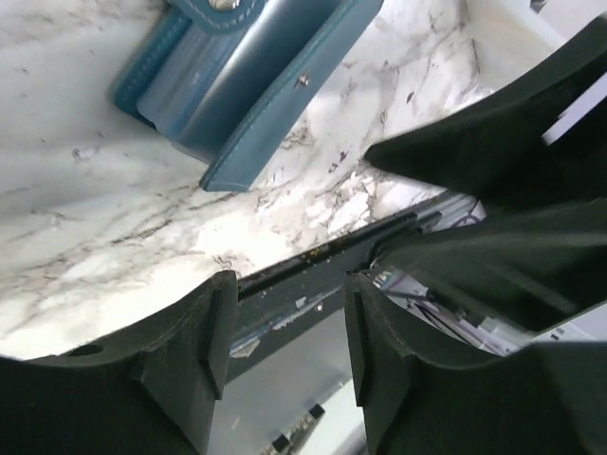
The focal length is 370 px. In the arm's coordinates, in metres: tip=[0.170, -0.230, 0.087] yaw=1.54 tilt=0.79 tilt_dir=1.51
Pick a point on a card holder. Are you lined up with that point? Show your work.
Card holder: at (224, 80)
Where the gripper would land if lowered straight down: (183, 186)
Offset right in the picture ≈ 0.015 m
Offset up in the picture ≈ 0.061 m
Picture right, in the arm's axes = (cos(yaw), sin(yaw)) = (cos(1.54), sin(1.54)) = (0.031, 1.000)
Picture up, in the arm's axes = (-sin(yaw), cos(yaw)) = (-1.000, 0.031)
Move = offset right × picture right + offset up × picture up = 0.015 × (0.031, 1.000) + 0.061 × (-1.000, 0.031) = (-0.061, 0.017) m
New position = tip + move = (0.170, -0.230) + (-0.061, 0.017) = (0.109, -0.213) m
Length of the move = √((-0.061)² + 0.017²) = 0.063 m
Lined up (within 0.02 m)? 0.063 ≥ 0.02, so no
